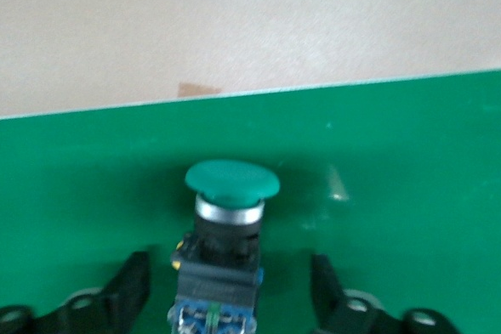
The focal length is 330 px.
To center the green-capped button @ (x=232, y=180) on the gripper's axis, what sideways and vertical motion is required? 0.2 centimetres to the right, 4.8 centimetres up.
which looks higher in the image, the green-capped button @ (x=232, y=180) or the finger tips The green-capped button @ (x=232, y=180).
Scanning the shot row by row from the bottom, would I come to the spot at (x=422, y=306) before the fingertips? Yes.
